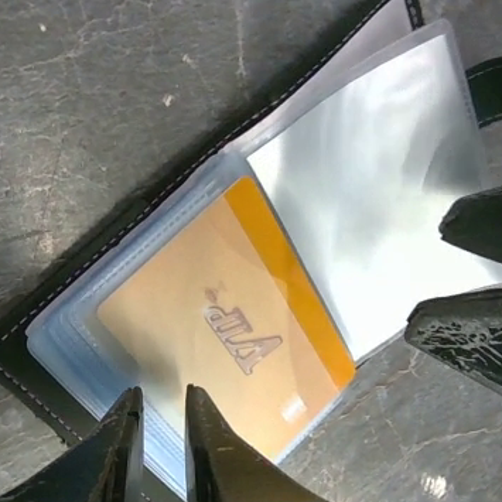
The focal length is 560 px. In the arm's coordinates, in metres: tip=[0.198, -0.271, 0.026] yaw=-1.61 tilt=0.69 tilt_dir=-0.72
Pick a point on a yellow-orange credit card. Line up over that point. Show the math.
Yellow-orange credit card: at (204, 338)
Spot straight below the gripper: (150, 395)
Offset right in the image: about 0.016 m
Offset up in the image: about 0.015 m
Image right, in the arm's axes = (cos(yaw), sin(yaw)) = (cos(-1.61), sin(-1.61)) = (-0.039, -0.999)
Image up, in the arm's axes = (-sin(yaw), cos(yaw)) = (0.999, -0.039)
Move = offset right * image right + offset up * image up = 0.016 * (-0.039, -0.999) + 0.015 * (0.999, -0.039) = (0.014, -0.017) m
New position = tip + move = (0.198, -0.271) + (0.014, -0.017) = (0.212, -0.288) m
Distance to move = sqrt(0.014^2 + (-0.017)^2) = 0.022 m
Lined up already (within 0.02 m)? 0.022 >= 0.02, so no
